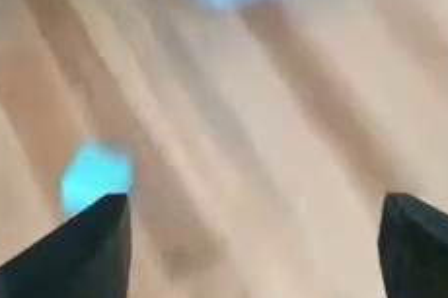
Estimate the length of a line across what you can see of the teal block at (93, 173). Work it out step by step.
True size ≈ 4.0 cm
Edge pixels: (60, 187), (127, 160)
Size in the image = √((127 - 60)² + (187 - 160)²) = 72 px
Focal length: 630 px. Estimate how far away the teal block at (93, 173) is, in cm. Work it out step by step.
Depth = focal length · true size / size in the image = 630 · 4.0 / 72 = 35.0 cm
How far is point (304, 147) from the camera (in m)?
0.41
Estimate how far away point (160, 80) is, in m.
0.43
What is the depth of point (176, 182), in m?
0.39
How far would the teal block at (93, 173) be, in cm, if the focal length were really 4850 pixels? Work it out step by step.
Depth = focal length · true size / size in the image = 4850 · 4.0 / 72 = 269.4 cm
